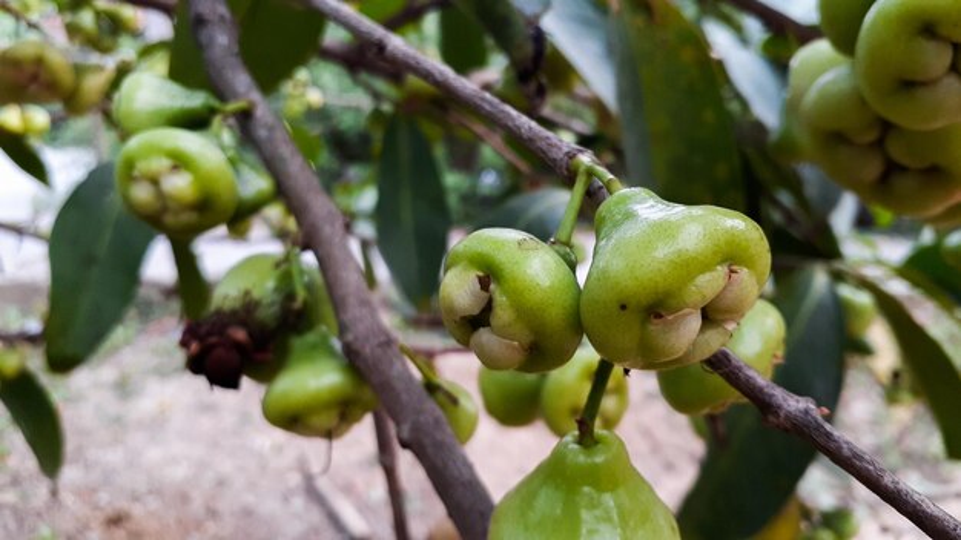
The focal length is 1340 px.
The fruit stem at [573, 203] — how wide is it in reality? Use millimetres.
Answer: 3 millimetres.
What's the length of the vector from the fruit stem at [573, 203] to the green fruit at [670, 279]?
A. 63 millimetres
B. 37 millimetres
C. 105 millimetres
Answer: B
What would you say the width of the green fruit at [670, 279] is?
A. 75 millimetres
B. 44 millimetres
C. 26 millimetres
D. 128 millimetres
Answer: B
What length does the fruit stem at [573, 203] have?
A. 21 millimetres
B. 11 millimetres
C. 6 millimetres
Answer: A
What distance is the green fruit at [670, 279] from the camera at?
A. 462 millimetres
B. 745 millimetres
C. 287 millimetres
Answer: C
